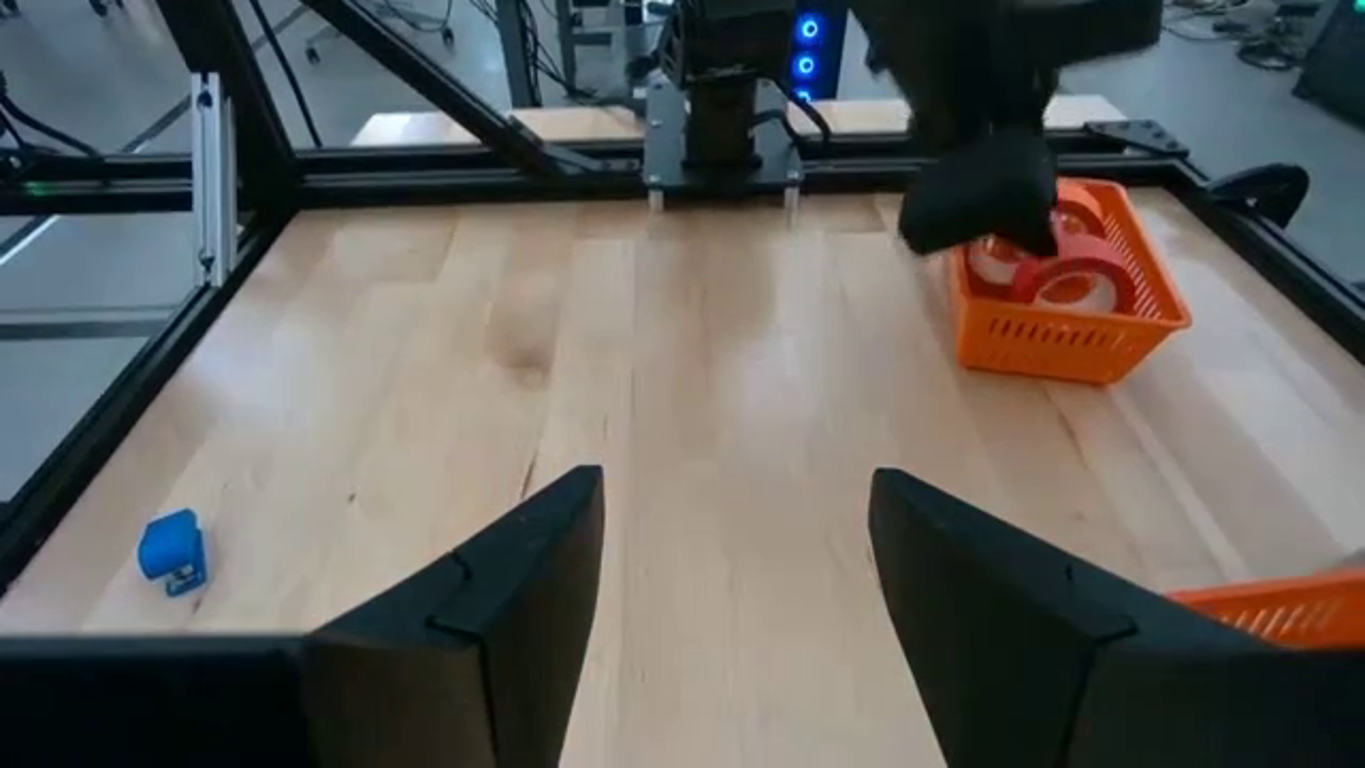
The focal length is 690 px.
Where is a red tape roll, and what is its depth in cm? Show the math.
Location: (1078, 280)
Edges: (1072, 308), (1079, 235)
Size in pixels = √((1079 - 1072)² + (308 - 235)²) = 73 px
Real size ≈ 3.9 cm
Distance from the camera = focal length · real size / size in pixels = 690 · 3.9 / 73 = 36.9 cm
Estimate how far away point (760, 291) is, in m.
0.464
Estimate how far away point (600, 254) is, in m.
0.500
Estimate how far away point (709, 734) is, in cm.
25.9
